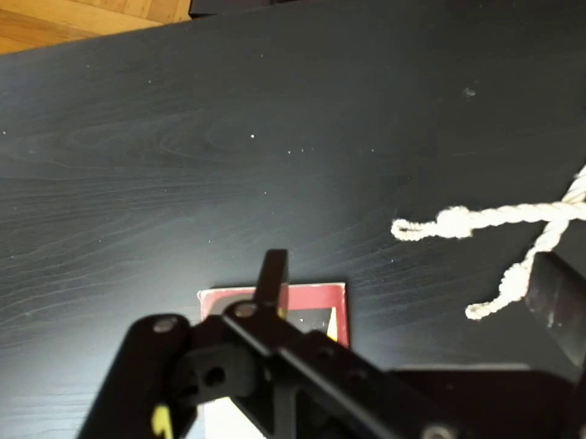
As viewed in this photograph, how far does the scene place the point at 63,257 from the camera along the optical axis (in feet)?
1.234

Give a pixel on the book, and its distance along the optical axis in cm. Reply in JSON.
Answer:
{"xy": [317, 297], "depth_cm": 33.2}

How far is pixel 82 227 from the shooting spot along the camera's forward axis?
375mm

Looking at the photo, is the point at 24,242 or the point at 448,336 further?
the point at 24,242

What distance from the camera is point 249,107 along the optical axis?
35.7cm

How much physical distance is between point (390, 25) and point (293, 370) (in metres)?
0.318

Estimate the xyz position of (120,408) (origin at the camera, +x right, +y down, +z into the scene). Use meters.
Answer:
(-0.031, 0.035, 0.084)

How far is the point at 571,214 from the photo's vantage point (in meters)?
0.292

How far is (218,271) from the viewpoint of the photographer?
1.152ft

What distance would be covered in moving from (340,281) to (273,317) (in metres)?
0.224

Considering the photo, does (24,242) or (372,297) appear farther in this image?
(24,242)

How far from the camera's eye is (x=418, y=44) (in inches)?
13.20

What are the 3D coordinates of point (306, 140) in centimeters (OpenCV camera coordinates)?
(1.1, -6.1, 34.6)

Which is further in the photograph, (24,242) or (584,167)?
(24,242)

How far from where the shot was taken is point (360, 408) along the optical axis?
74 mm

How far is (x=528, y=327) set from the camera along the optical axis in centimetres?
30.4

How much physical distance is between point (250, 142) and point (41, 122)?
0.595 ft

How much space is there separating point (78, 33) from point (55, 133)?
28.59 inches
